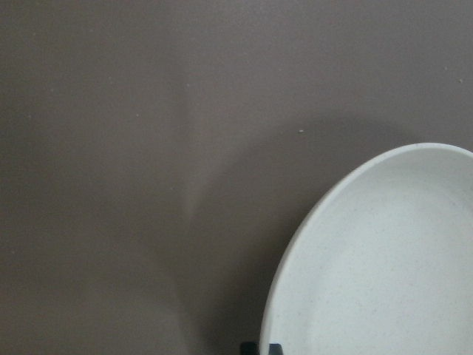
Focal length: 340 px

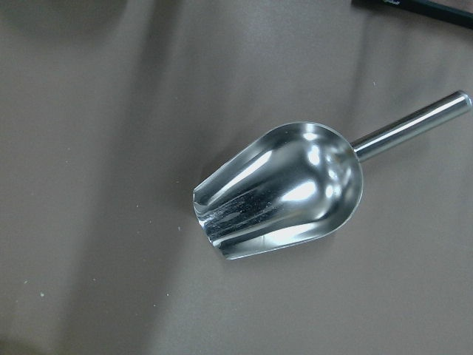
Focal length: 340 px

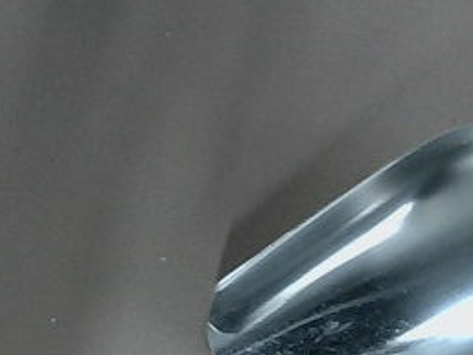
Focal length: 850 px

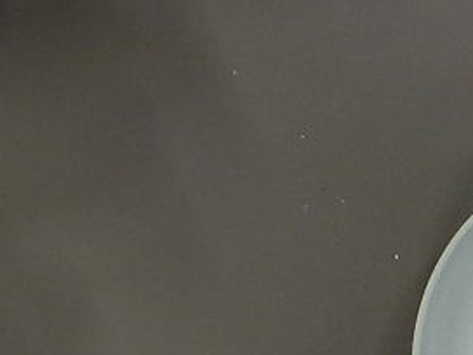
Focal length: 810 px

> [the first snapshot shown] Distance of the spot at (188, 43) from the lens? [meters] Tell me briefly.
0.180 m or so.
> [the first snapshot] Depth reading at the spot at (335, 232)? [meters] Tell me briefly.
It's about 0.185 m away.
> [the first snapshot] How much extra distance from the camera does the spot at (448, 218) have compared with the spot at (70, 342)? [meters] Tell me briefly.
Roughly 0.034 m farther from the camera.
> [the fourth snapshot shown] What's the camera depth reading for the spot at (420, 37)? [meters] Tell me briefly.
It's about 0.393 m away.
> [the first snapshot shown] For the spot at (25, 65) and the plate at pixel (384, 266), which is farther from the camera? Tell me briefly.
The plate at pixel (384, 266) is deeper.
